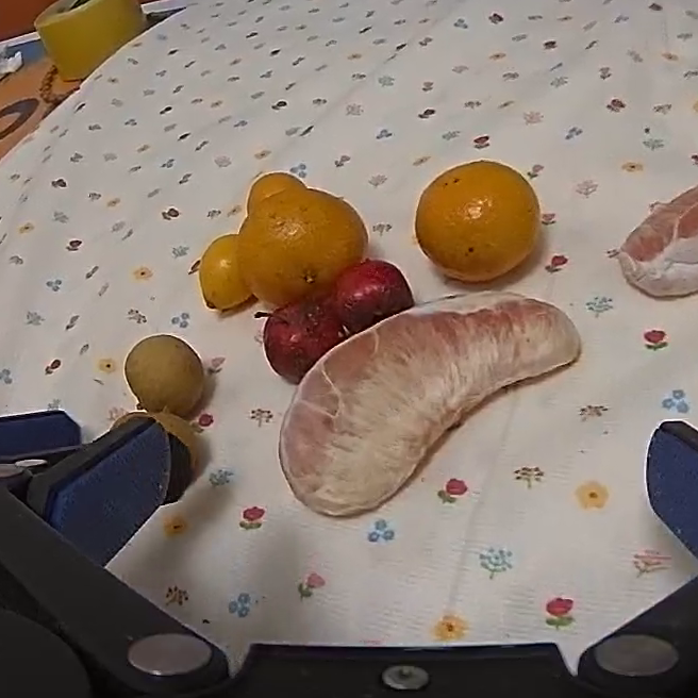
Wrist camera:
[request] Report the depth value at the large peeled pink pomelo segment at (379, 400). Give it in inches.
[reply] The camera is 8 inches from the large peeled pink pomelo segment at (379, 400).
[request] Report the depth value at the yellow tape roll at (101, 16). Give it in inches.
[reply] The camera is 21 inches from the yellow tape roll at (101, 16).
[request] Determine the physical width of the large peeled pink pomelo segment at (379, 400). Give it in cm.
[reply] The large peeled pink pomelo segment at (379, 400): about 4 centimeters.
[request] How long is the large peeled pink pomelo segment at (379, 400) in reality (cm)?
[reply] That's around 9 centimeters.
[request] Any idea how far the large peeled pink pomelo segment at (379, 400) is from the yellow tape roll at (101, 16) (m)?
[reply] Around 0.44 meters.
